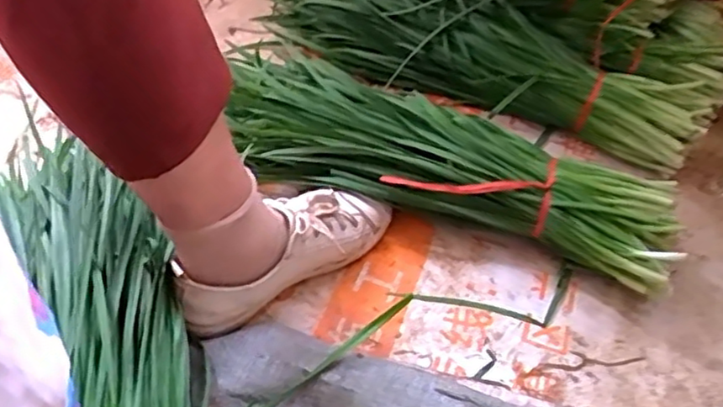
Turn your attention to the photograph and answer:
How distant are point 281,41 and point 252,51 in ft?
0.214

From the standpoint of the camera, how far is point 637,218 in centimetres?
61.8

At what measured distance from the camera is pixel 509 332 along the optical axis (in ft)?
1.985

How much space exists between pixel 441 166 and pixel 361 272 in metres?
0.130

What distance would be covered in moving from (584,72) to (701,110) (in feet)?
0.452

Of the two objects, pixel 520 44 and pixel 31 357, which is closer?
pixel 31 357

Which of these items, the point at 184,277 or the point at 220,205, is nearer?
the point at 220,205

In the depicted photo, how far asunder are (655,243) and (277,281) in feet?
1.161

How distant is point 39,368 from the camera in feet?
0.849

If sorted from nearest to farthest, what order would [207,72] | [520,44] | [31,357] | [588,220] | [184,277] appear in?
[31,357] → [207,72] → [184,277] → [588,220] → [520,44]

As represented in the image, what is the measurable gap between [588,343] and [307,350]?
25.9 centimetres

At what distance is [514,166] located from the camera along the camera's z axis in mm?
646

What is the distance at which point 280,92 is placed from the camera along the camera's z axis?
711 millimetres

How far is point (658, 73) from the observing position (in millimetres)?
816

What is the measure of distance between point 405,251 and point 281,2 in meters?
0.416

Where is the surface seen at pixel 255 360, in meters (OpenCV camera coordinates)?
(-0.088, 0.131, 0.549)

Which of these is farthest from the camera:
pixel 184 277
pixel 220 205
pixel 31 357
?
pixel 184 277

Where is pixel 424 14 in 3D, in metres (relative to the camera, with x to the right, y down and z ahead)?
(0.077, -0.233, 0.814)

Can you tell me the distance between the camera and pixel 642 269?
60.2cm

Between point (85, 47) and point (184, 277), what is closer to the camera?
point (85, 47)

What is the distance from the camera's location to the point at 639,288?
61.2 centimetres

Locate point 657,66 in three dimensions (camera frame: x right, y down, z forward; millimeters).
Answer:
(375, -174, 838)

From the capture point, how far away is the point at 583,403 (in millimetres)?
561
